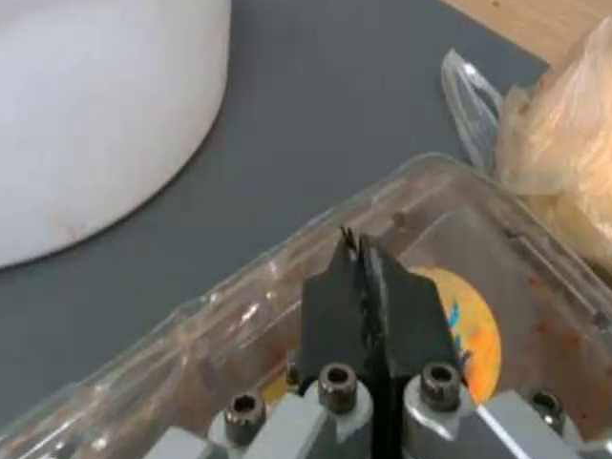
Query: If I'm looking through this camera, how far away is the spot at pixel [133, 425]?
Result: 15.3cm
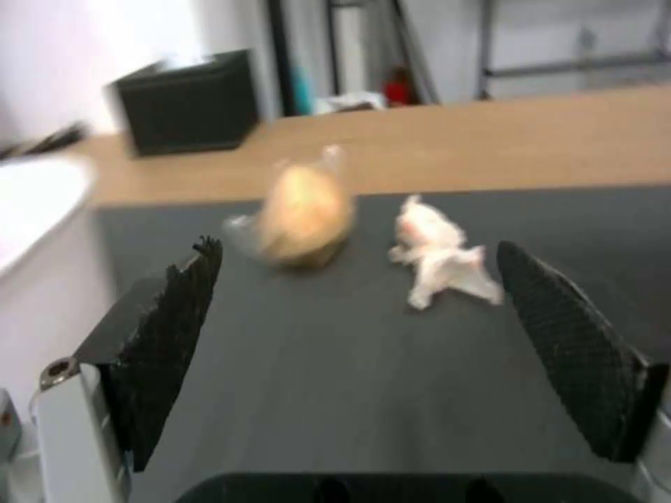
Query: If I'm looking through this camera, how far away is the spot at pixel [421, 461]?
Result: 17.9cm
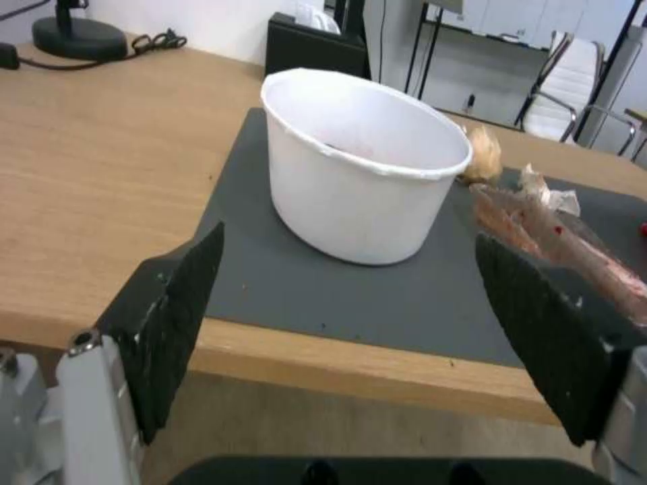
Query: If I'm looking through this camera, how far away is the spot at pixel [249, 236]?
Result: 33.0cm
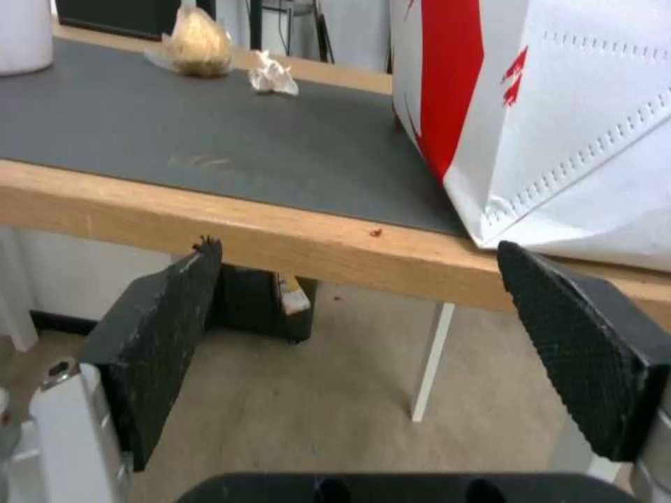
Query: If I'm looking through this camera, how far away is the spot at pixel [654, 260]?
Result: 20.9cm
